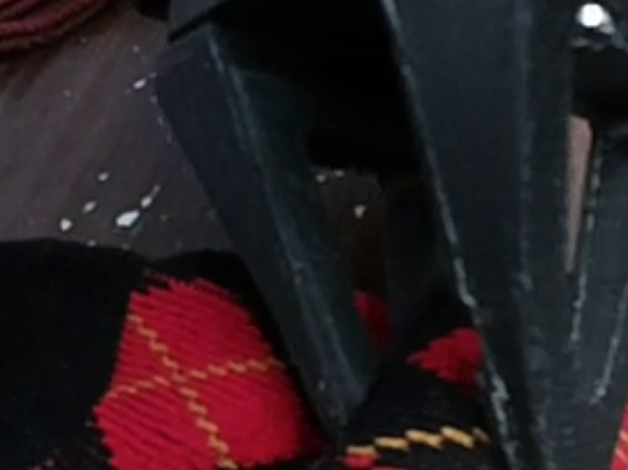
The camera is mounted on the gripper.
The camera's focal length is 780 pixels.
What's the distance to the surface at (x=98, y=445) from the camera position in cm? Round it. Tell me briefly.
It's about 12 cm away.
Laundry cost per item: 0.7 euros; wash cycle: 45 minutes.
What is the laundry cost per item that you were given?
The laundry cost is 0.7 euros per item.
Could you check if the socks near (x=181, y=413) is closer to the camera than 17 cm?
Yes
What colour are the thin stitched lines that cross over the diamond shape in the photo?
The thin stitched lines are golden yellow.
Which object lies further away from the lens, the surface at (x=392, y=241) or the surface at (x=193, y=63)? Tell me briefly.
The surface at (x=392, y=241) is further.
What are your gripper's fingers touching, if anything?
A black and red patterned knit item
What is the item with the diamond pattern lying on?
A dark brown surface with white specks
